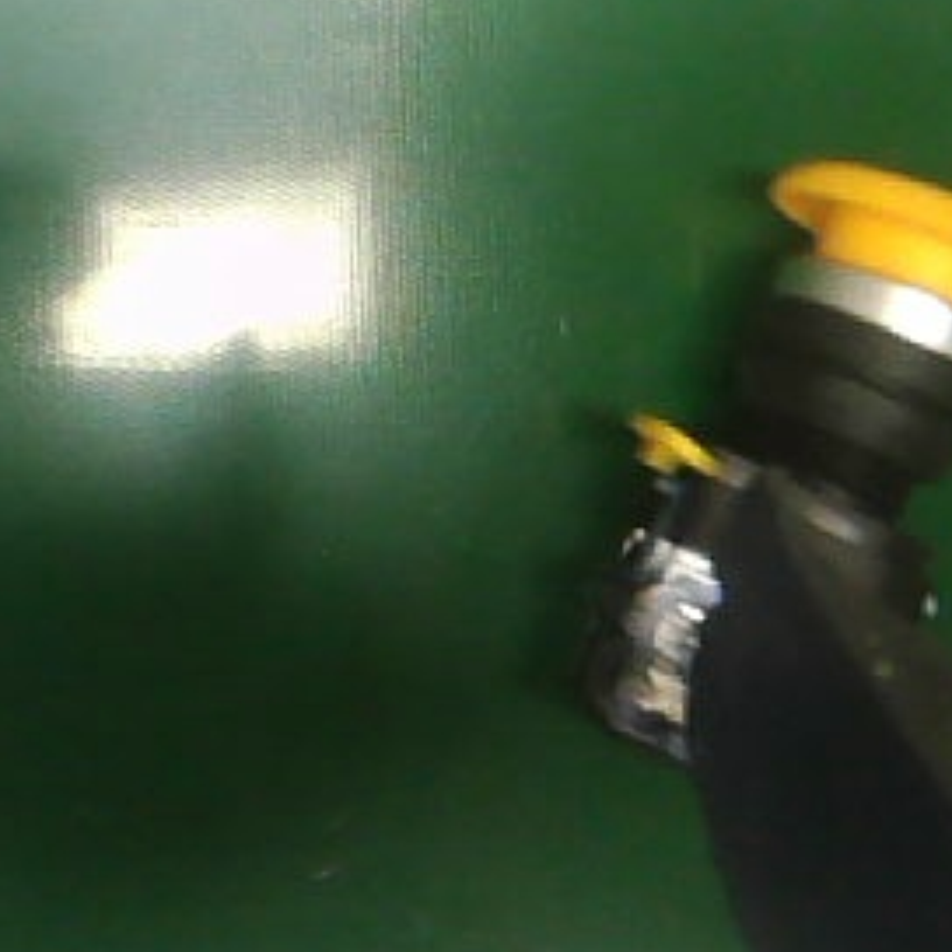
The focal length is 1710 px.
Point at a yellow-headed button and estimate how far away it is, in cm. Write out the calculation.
Pixel: (908, 229)
Edge pixels: (911, 284), (948, 190)
Size in pixels = sqrt((948 - 911)**2 + (284 - 190)**2) = 101 px
Real size ~ 1.3 cm
Distance = focal length * real size / size in pixels = 1710 * 1.3 / 101 = 22.0 cm
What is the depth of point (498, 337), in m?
0.233
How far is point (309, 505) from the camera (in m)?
0.229
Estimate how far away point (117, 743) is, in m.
0.225
